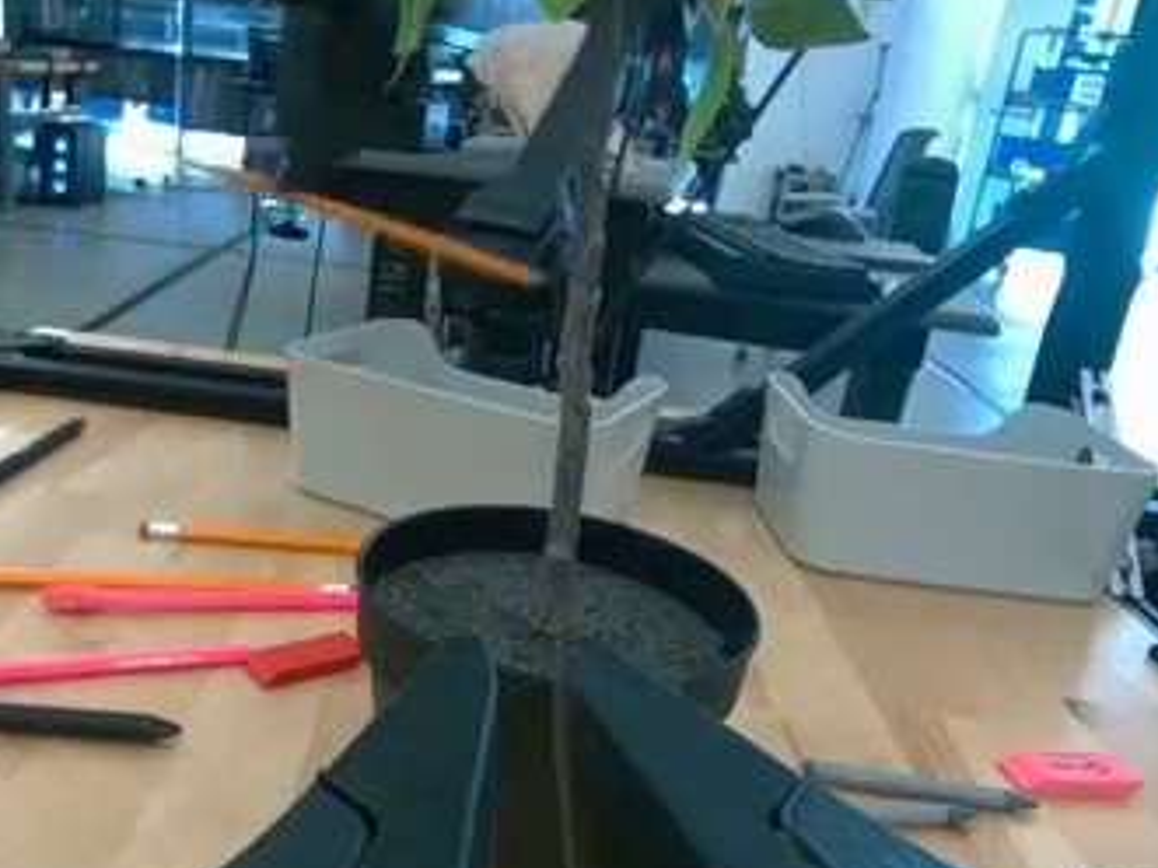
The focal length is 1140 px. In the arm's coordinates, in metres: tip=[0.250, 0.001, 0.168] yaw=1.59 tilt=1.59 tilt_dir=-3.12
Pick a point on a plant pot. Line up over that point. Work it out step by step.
Plant pot: pixel (690, 593)
Spot straight below the gripper: below the image
Error right in the image ≈ 0.086 m
Error up in the image ≈ 0.237 m
Image right, in the arm's axes = (cos(yaw), sin(yaw)) = (cos(1.59), sin(1.59)) = (-0.019, 1.000)
Image up, in the arm's axes = (-sin(yaw), cos(yaw)) = (-1.000, -0.019)
Move = error right × image right + error up × image up = 0.086 × (-0.019, 1.000) + 0.237 × (-1.000, -0.019) = (-0.239, 0.081) m
New position = tip + move = (0.250, 0.001) + (-0.239, 0.081) = (0.011, 0.082) m
Distance to move = √((-0.239)² + 0.081²) = 0.252 m
Already lined up (within 0.02 m)? 0.252 ≥ 0.02, so no
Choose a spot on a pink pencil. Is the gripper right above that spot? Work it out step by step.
Pink pencil: pixel (61, 596)
Spot straight below the gripper: below the image
Error right in the image ≈ -0.156 m
Error up in the image ≈ 0.368 m
Image right, in the arm's axes = (cos(yaw), sin(yaw)) = (cos(1.59), sin(1.59)) = (-0.019, 1.000)
Image up, in the arm's axes = (-sin(yaw), cos(yaw)) = (-1.000, -0.019)
Move = error right × image right + error up × image up = -0.156 × (-0.019, 1.000) + 0.368 × (-1.000, -0.019) = (-0.365, -0.163) m
New position = tip + move = (0.250, 0.001) + (-0.365, -0.163) = (-0.115, -0.162) m
Distance to move = √((-0.365)² + (-0.163)²) = 0.400 m
Lined up (within 0.02 m)? 0.400 ≥ 0.02, so no
